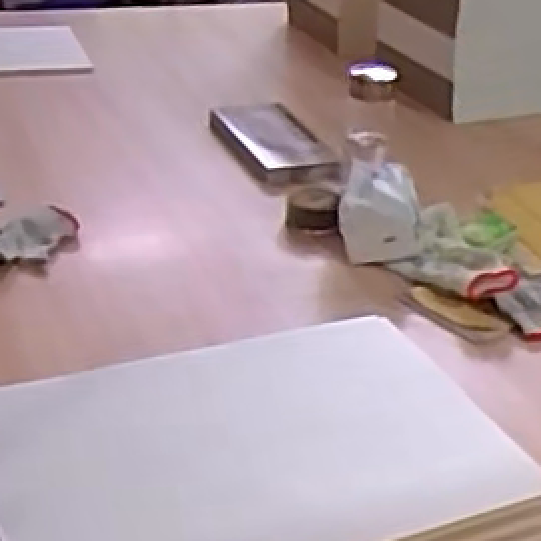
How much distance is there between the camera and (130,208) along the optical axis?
60.94 inches

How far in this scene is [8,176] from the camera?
1.622 m

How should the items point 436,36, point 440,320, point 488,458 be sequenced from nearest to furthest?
1. point 488,458
2. point 440,320
3. point 436,36

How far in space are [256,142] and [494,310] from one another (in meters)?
0.583

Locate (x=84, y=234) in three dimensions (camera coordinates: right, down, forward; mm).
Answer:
(-240, -47, 1495)

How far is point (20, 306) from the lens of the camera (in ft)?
4.416

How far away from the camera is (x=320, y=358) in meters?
0.924

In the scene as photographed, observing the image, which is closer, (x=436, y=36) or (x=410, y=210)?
(x=410, y=210)

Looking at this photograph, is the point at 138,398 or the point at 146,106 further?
the point at 146,106

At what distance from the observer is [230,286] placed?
139.9cm

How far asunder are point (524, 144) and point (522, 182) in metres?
0.105

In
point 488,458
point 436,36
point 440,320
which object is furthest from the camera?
point 436,36

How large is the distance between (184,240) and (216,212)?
77mm

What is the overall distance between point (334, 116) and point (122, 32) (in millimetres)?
654

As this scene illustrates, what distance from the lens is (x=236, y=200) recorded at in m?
1.554

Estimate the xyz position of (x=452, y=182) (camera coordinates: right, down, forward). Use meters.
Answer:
(0.271, -0.131, 1.671)

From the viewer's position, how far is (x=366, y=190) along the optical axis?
141.9 centimetres

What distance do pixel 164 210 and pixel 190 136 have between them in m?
0.294

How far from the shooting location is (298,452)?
0.843 metres

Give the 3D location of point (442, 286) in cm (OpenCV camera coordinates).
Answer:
(20.5, 1.9, 134.2)

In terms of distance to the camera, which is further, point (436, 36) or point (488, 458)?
point (436, 36)

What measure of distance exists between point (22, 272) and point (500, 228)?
1.986 feet

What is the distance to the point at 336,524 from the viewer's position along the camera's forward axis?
31.82 inches
